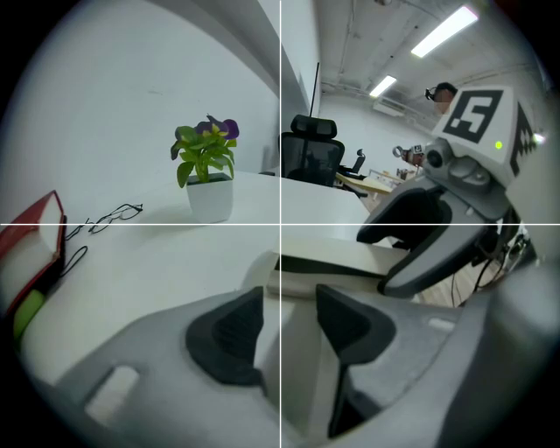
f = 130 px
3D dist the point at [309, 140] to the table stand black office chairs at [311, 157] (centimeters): 13.2
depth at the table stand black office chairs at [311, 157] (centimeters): 91.6
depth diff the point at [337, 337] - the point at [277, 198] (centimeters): -25.7
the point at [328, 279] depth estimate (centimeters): 11.7
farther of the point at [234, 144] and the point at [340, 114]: point at [340, 114]
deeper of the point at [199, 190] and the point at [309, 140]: point at [309, 140]
